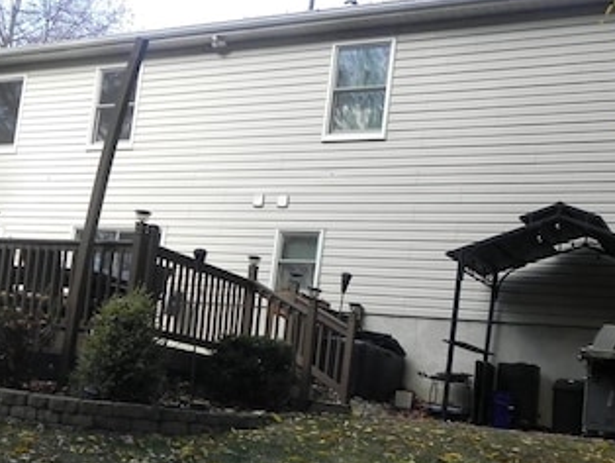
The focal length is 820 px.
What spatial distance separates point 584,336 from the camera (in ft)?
36.1

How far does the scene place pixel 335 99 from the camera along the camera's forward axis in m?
13.4

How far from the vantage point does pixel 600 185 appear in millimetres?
11362

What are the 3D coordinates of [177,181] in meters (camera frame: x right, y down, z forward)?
(-2.26, -0.85, 14.21)

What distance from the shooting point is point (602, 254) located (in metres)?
11.1

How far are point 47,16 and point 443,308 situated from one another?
81.4 feet

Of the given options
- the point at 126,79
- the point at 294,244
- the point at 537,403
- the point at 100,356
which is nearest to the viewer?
the point at 100,356

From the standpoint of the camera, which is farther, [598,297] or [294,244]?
[294,244]

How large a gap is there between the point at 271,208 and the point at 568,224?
188 inches

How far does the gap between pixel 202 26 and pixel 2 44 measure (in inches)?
766

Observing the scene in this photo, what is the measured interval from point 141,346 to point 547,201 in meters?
6.51

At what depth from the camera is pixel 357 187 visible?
42.0 ft

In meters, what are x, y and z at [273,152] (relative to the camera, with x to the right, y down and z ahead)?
(-0.58, -1.27, 13.57)

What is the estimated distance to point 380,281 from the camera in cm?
1234

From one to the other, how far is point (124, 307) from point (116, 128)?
2060mm

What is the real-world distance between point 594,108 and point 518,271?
7.70 ft

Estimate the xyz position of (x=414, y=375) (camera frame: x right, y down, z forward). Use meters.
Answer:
(1.51, 2.06, 11.75)

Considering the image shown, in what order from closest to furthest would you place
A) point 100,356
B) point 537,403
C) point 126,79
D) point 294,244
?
1. point 100,356
2. point 126,79
3. point 537,403
4. point 294,244

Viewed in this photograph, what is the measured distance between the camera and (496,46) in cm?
1239

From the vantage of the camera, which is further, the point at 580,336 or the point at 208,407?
the point at 580,336

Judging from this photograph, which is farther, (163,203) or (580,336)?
(163,203)

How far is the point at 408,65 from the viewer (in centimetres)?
1292

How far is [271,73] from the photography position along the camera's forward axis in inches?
545
